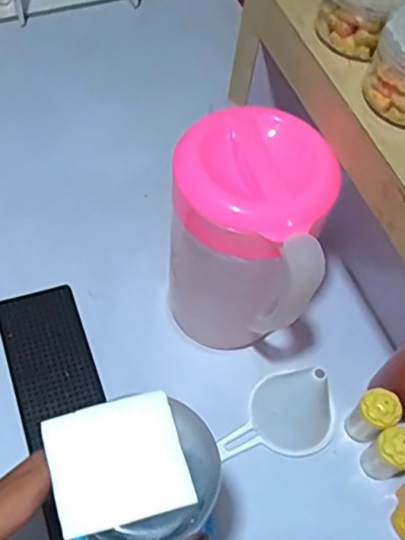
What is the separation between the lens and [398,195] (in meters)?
0.49

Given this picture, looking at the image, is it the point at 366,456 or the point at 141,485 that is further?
the point at 366,456

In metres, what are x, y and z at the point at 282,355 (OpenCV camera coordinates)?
(0.101, 0.109, 0.725)

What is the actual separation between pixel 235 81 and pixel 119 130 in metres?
0.26

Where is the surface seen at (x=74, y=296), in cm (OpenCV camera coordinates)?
(-16.5, 3.4, 72.9)

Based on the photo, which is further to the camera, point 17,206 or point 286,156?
point 17,206

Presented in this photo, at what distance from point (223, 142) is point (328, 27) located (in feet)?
0.47

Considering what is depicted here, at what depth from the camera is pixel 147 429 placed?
0.36 metres

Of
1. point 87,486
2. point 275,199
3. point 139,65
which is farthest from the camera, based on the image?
point 139,65

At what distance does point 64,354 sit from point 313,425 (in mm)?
311

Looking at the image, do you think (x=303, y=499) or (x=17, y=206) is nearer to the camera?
(x=303, y=499)

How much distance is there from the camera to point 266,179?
0.52 meters

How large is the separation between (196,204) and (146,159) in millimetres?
338

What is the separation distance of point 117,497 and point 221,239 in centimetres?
28.4

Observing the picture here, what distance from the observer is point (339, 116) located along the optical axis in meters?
0.53

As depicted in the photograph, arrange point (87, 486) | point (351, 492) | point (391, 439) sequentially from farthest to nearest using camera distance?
point (351, 492), point (391, 439), point (87, 486)

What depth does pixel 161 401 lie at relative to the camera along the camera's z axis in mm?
373

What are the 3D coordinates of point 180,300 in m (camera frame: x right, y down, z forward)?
(-0.026, 0.037, 0.682)

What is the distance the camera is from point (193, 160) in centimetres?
55.8

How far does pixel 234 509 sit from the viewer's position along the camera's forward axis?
1.970 feet

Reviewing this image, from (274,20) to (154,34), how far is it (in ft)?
1.49

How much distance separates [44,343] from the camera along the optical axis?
0.69 metres

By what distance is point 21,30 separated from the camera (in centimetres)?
102.0
